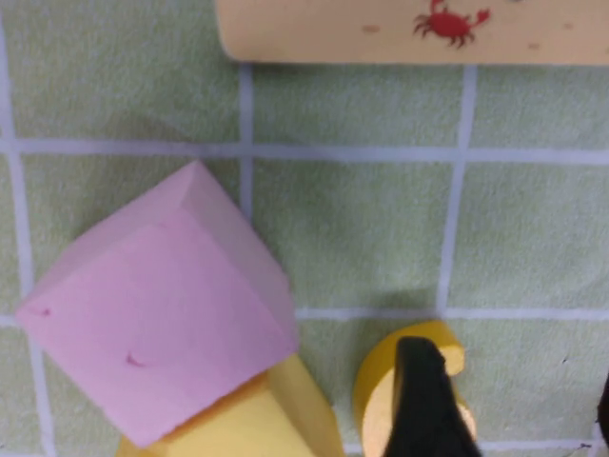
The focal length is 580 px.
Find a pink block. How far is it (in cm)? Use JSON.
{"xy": [164, 308], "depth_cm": 9.8}
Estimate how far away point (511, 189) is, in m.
0.137
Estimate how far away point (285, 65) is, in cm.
12.3
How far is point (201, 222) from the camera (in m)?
0.095
